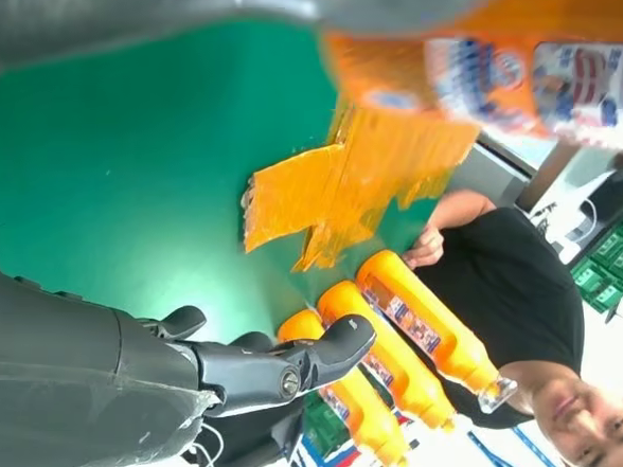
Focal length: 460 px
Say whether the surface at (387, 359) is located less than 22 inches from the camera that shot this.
Nope.

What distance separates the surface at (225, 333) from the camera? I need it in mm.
Around 688 millimeters.

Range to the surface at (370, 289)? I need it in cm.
The camera is 84.0 centimeters from the surface at (370, 289).

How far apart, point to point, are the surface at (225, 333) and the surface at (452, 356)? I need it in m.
Straight line: 0.352 meters.

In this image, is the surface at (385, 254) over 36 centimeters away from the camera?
Yep.

